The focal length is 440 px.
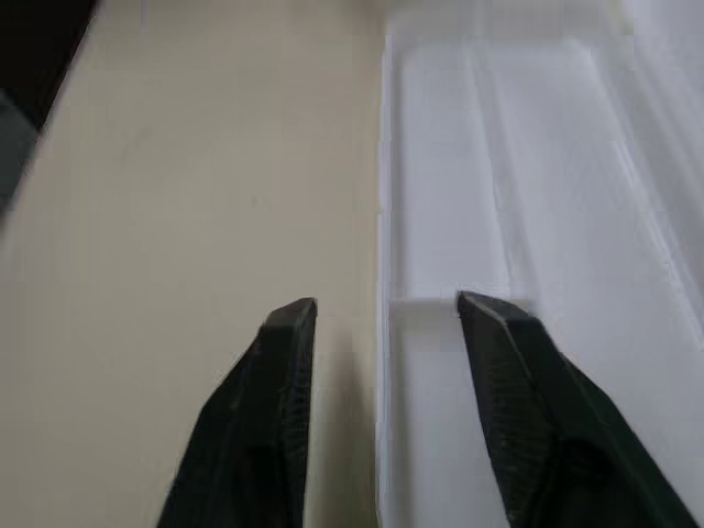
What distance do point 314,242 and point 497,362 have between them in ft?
0.267

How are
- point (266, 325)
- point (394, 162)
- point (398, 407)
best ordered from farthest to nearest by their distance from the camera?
point (394, 162), point (398, 407), point (266, 325)

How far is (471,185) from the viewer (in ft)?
0.505

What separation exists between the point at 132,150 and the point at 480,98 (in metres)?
0.145

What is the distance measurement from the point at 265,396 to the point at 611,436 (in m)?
0.049

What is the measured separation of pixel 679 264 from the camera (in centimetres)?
13.2

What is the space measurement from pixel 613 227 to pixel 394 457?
10.4 cm

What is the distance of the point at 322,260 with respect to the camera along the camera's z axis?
0.459ft

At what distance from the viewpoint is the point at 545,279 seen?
134 millimetres

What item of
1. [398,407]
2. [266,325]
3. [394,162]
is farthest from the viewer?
[394,162]

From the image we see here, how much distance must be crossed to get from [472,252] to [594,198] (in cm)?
4.9

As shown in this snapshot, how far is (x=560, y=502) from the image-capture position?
6.1 centimetres

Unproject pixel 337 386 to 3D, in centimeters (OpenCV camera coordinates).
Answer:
(-0.2, 3.3, 11.5)

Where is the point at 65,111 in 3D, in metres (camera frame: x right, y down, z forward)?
(-0.130, -0.071, 0.198)

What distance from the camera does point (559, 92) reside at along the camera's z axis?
0.173 m

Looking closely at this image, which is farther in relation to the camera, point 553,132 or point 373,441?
point 553,132

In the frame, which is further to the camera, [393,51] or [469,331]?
[393,51]

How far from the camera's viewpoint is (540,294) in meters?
0.132

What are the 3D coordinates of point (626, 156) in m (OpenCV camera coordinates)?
(0.102, -0.039, 0.154)

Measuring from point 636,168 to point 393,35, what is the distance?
0.380 ft

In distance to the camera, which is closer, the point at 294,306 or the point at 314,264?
the point at 294,306

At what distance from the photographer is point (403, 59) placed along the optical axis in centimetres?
18.8

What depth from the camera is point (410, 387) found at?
0.113 meters
